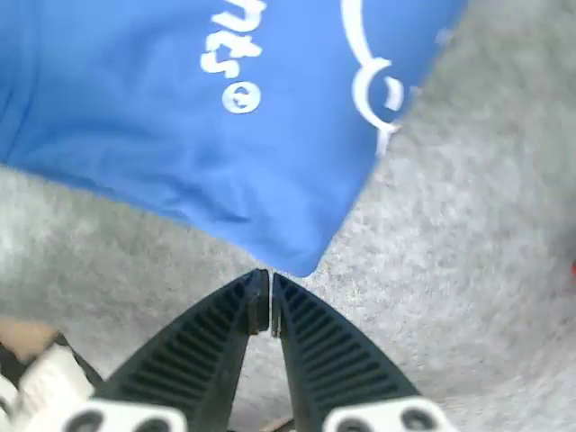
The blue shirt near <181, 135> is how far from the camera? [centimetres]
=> 19.6
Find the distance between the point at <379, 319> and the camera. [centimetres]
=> 24.5
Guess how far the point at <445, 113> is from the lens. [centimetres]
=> 19.1
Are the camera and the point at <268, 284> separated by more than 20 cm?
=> No
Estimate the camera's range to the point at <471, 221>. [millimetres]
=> 214
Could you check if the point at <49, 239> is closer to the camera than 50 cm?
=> Yes
